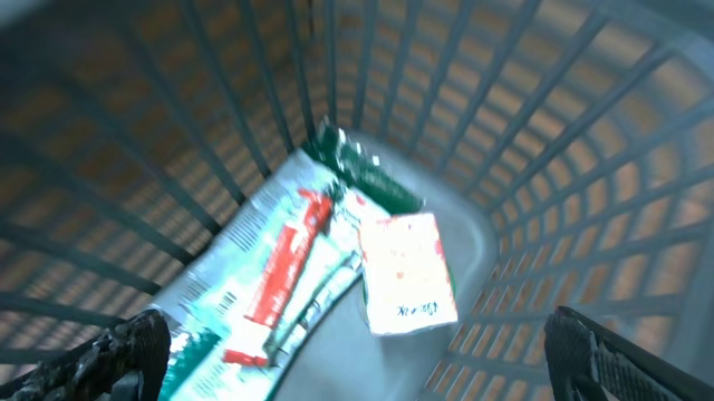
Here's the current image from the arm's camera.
Where along the depth axis is the spot at pixel 57,98, counting from the camera? Use centimetres. Digits only. -> 17.7
Where along the depth axis is the spot at pixel 118,169, counting from the camera? Use centimetres. Digits only. -> 22.5
Where along the depth axis is the spot at pixel 272,85, counting from the camera? Use centimetres. Digits only. -> 29.6
Where along the depth axis is the spot at pixel 601,280, counting from the camera? Use centimetres. Digits only. -> 19.9
Where along the depth axis is the spot at pixel 401,43, counting from the camera? Use centimetres. Digits only. -> 27.2
Where along the depth axis is the spot at pixel 536,372, counting from the camera? Use centimetres. Digits only. -> 19.7
Give the depth of the spot at pixel 175,37 relative to the camera. Use centimetres. Digits only. -> 20.7
Quick check: how far is the spot at pixel 401,43 from the spot at pixel 118,169? Use centimetres. Digits only. -> 21.3
